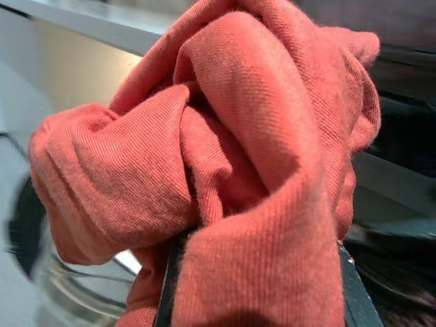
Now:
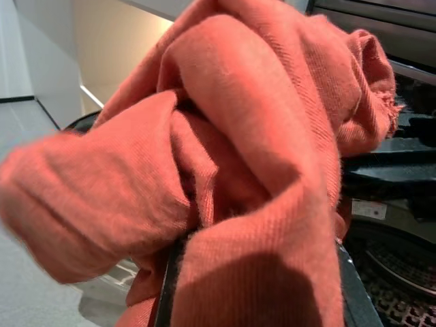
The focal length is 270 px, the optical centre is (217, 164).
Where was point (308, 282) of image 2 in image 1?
moved
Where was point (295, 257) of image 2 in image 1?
moved
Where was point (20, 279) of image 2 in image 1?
out of view
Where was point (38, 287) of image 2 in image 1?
out of view
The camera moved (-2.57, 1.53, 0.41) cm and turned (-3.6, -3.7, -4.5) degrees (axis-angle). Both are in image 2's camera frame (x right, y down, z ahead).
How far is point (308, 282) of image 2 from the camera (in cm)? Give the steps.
Match in image 1: it moved, so can't triangulate
Estimated depth ≈ 5.9 cm
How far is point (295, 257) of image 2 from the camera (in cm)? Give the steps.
Match in image 1: it moved, so can't triangulate
Estimated depth ≈ 5.8 cm
